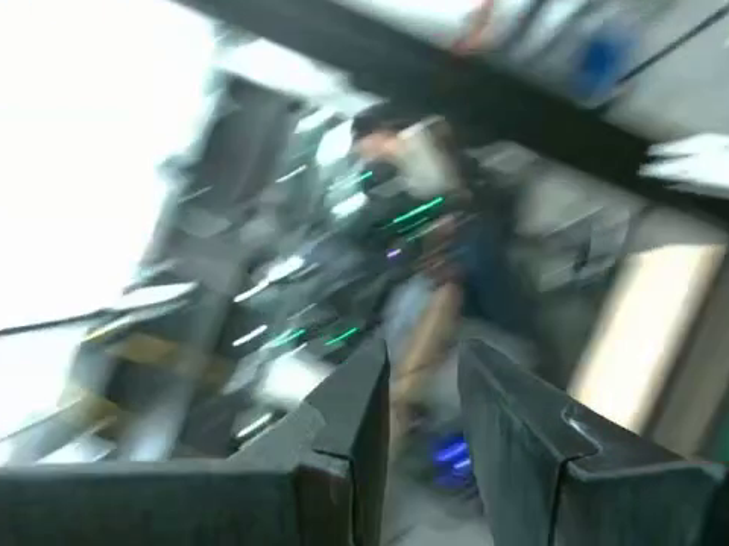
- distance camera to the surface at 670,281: 39.3 centimetres.
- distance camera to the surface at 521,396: 7.5 centimetres.
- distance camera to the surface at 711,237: 27.9 centimetres.
